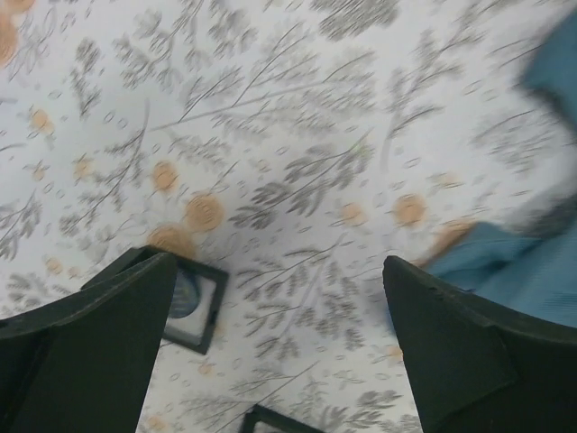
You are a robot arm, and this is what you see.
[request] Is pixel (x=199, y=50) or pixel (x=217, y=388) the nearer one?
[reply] pixel (x=199, y=50)
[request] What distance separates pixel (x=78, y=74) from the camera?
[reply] ~25.0 centimeters
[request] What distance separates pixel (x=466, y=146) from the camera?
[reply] ~21.9 centimeters
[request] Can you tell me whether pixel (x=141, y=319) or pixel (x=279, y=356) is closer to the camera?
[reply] pixel (x=141, y=319)
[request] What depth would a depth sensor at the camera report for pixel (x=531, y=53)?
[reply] ~20.2 centimeters
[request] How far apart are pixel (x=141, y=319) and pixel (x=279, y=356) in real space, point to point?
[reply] ~17.9 centimeters
